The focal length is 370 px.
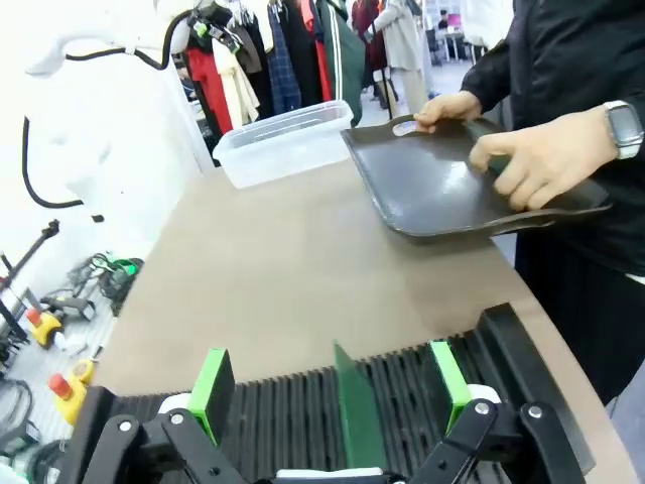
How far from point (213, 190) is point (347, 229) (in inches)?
17.87

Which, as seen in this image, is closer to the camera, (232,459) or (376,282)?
(232,459)

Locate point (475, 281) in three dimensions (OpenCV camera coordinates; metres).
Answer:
(0.184, 0.037, 0.412)

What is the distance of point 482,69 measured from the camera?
58.7 centimetres

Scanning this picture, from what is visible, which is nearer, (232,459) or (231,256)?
(232,459)

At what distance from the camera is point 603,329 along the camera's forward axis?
443 mm

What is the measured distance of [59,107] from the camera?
2.397 ft

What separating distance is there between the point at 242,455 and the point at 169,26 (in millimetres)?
875

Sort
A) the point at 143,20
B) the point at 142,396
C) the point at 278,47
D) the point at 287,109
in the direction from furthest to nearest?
the point at 287,109 → the point at 278,47 → the point at 143,20 → the point at 142,396

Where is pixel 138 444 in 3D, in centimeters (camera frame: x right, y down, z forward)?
(-5.1, 5.4, 8.3)

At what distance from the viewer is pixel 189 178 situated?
2.03m

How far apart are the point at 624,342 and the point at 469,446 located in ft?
1.81

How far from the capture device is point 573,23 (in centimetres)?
29.1

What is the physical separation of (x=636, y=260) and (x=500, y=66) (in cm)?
42.5

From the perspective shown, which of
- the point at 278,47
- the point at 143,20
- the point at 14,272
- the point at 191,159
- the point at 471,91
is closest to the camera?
the point at 471,91

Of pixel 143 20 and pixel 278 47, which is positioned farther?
pixel 278 47

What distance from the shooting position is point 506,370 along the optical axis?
0.27 meters

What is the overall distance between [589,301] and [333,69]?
1.61 meters

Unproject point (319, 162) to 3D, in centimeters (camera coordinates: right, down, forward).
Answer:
(-0.6, -19.8, 80.6)

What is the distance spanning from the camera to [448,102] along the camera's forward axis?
60.6 cm

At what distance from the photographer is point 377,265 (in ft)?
1.59

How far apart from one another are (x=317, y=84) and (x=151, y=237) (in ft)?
4.03

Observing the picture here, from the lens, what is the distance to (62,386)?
502mm
